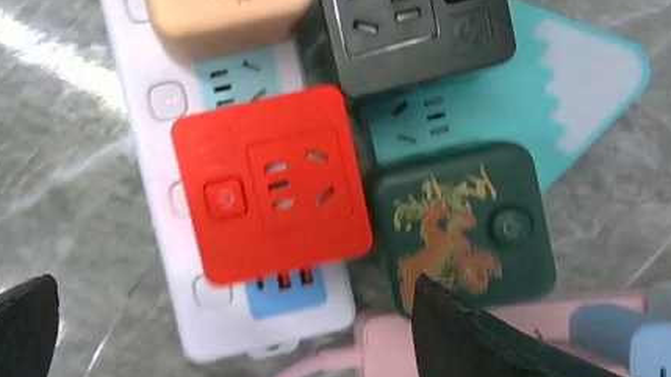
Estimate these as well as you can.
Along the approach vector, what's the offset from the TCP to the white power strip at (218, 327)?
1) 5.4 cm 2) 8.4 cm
1) 5.4 cm

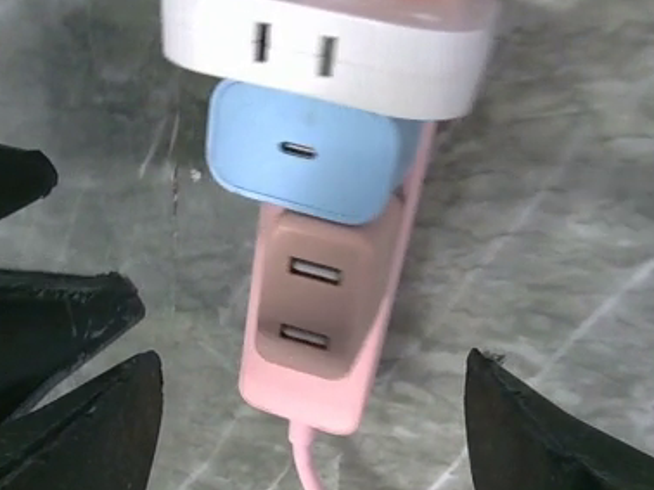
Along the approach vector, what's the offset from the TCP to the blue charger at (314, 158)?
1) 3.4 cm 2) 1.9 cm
1) 3.4 cm

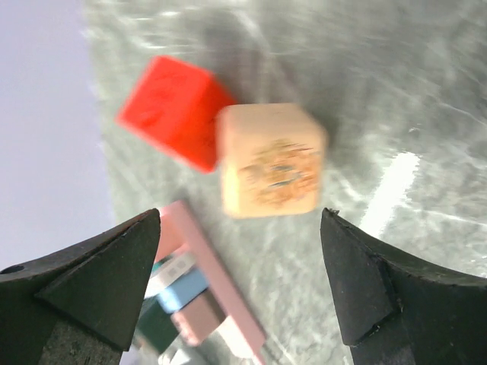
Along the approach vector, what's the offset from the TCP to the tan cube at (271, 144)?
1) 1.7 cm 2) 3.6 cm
2) 3.6 cm

